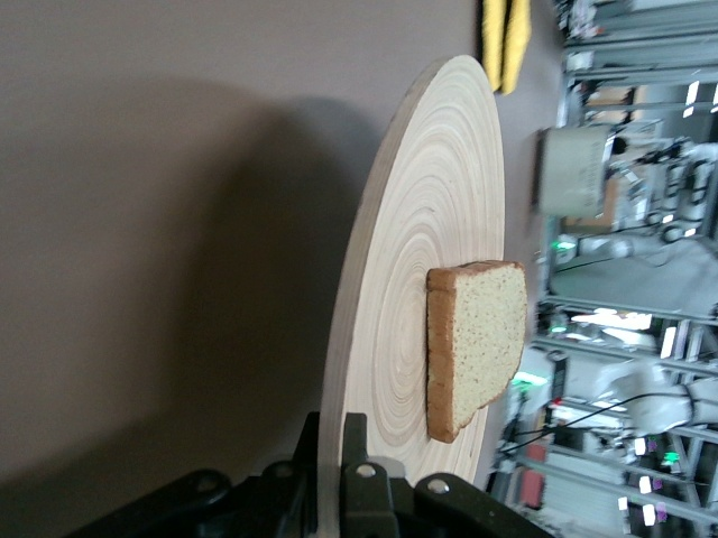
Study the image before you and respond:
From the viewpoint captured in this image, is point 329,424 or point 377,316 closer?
point 329,424

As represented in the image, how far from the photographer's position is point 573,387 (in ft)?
3.850

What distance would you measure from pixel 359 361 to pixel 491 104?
17.6cm

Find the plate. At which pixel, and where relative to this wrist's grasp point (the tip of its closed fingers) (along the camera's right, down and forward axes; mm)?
(436, 201), offset (52, -103, 77)

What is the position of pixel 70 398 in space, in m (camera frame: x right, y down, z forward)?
(-0.091, 0.039, 0.133)

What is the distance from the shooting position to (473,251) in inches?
12.18

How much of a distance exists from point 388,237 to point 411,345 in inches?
3.13

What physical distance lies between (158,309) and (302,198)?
100 millimetres

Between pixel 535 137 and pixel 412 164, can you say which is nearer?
pixel 412 164

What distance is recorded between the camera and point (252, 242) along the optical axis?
7.95 inches

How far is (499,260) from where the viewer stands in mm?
346

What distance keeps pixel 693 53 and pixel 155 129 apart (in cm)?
206.2

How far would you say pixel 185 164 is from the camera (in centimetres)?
16.2

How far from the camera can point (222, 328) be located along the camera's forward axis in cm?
19.0

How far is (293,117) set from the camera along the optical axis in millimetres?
217

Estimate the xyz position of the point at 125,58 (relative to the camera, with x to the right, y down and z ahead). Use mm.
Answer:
(-75, -68, 136)

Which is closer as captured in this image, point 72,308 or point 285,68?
point 72,308

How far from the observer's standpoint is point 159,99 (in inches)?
5.87
